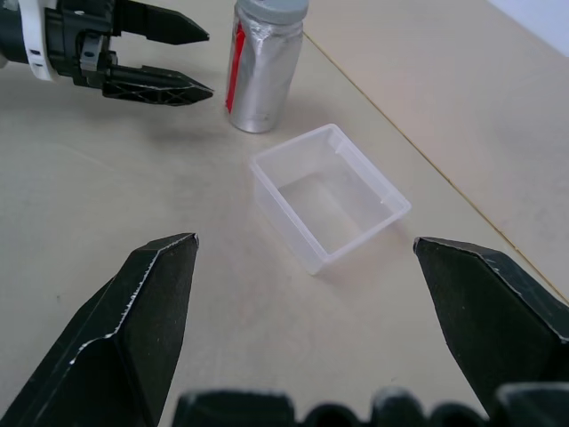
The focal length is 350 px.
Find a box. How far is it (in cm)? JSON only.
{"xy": [330, 195], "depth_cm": 28.7}
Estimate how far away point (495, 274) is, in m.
0.070
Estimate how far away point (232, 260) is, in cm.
23.9
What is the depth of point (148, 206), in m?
0.246
